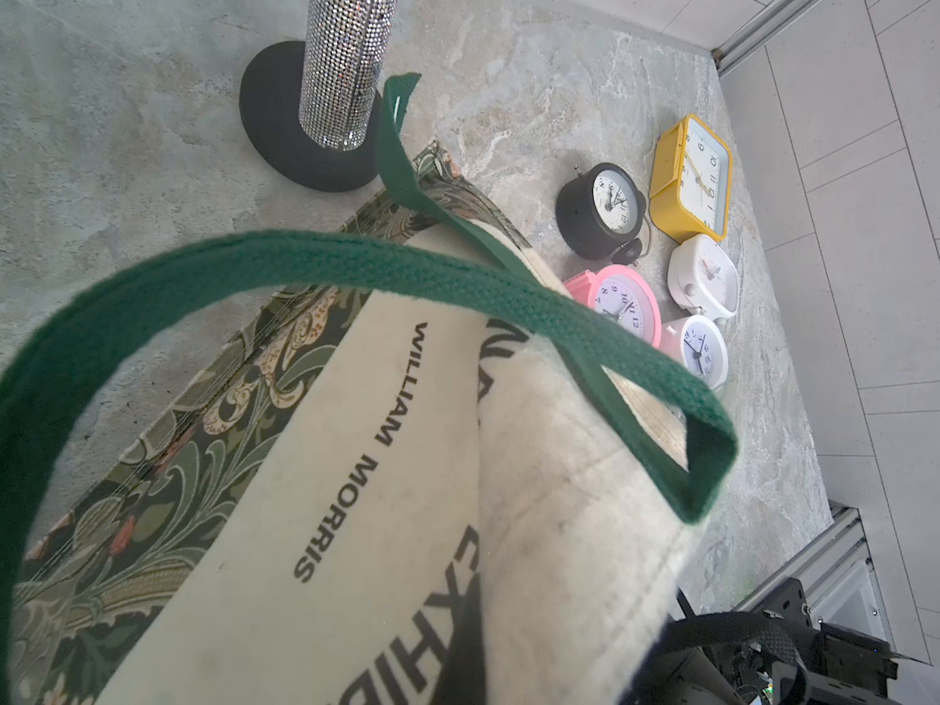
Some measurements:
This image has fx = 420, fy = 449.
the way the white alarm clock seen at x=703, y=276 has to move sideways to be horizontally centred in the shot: left.
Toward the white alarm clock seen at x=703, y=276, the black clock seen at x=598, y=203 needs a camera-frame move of 14.8 centimeters to the right, 6.1 centimeters down and 7.4 centimeters forward.
